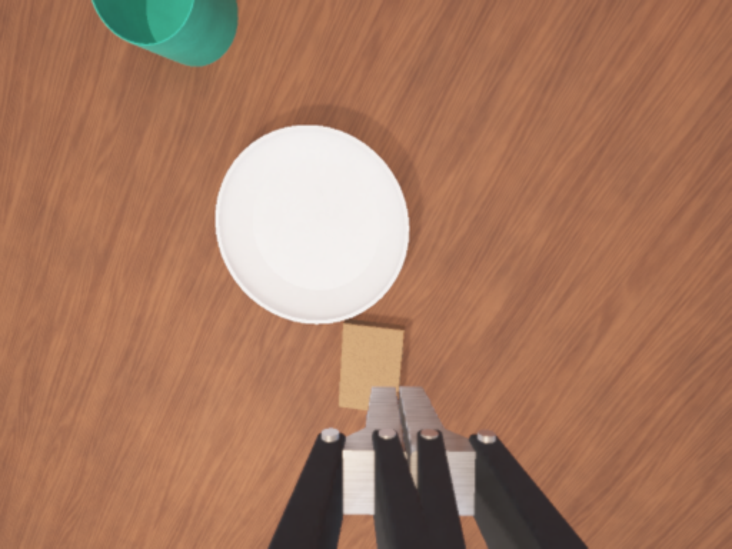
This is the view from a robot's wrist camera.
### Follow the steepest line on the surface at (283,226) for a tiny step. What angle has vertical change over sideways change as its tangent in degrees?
~0 degrees

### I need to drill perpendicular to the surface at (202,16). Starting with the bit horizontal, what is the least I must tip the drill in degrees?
~0 degrees

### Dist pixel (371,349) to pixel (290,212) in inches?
~6 inches

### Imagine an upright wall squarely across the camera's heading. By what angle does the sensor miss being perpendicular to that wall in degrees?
~16 degrees

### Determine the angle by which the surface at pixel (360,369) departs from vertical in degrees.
~90 degrees

